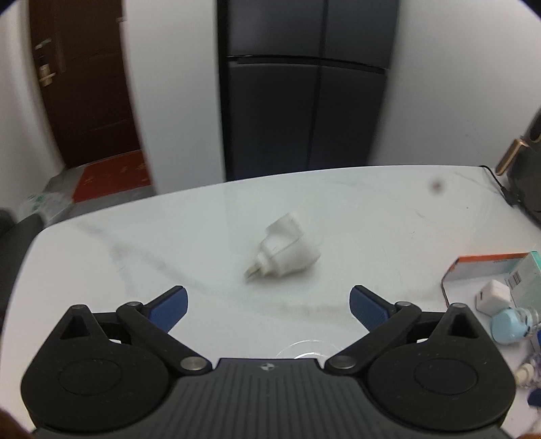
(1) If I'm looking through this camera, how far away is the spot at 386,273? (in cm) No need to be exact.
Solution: 27 cm
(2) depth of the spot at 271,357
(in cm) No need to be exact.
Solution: 21 cm
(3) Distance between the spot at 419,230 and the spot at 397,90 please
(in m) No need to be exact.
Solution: 1.14 m
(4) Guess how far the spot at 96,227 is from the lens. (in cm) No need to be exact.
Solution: 30 cm
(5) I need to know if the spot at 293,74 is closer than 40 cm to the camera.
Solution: no
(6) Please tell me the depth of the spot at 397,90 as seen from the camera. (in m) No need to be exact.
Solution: 1.06 m
